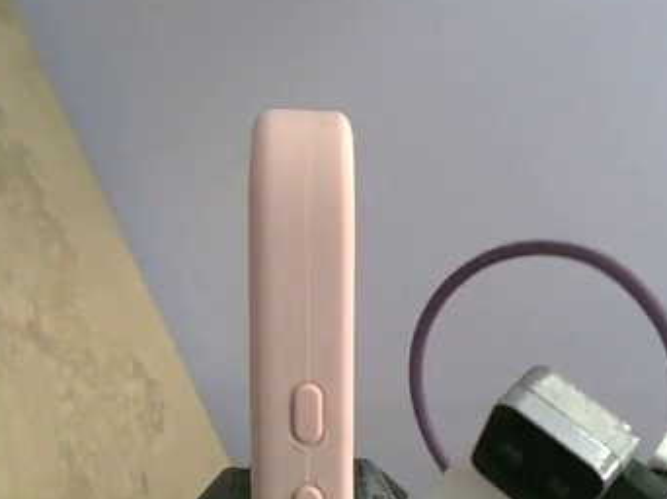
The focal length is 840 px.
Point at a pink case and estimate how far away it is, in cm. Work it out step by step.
Position in the image: (303, 137)
Opposite edges: (252, 454), (352, 454)
Size in pixels = 352 − 252 = 100 px
Real size ≈ 1.1 cm
Distance from the camera = focal length × real size / size in pixels = 840 × 1.1 / 100 = 9.2 cm
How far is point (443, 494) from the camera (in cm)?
29.1
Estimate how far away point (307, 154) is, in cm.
9.3
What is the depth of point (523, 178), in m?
0.75
